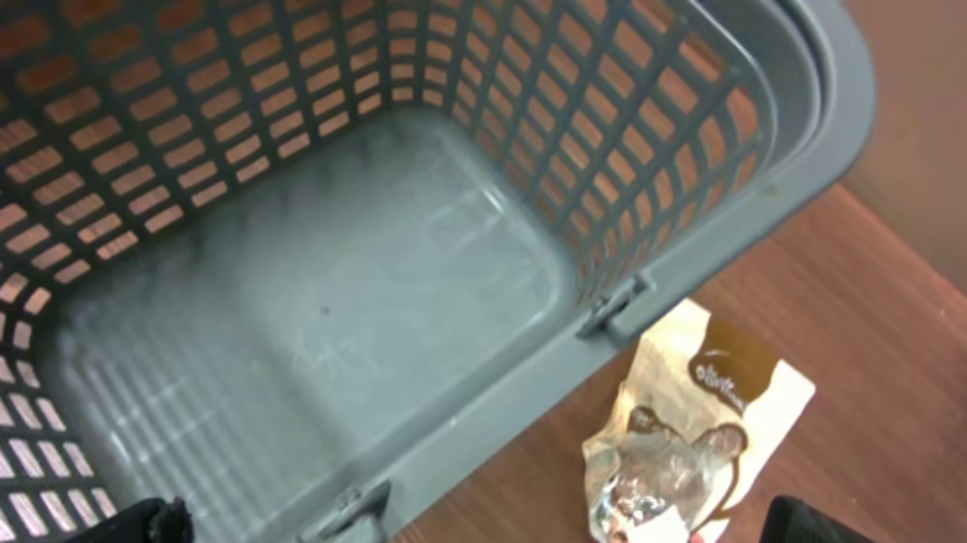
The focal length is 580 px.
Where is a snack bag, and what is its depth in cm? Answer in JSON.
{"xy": [714, 396], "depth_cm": 43.3}
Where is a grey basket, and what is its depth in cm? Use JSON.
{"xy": [296, 310], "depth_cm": 43.0}
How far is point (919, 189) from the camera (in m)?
0.518
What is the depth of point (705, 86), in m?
0.278
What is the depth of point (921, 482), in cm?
47.2
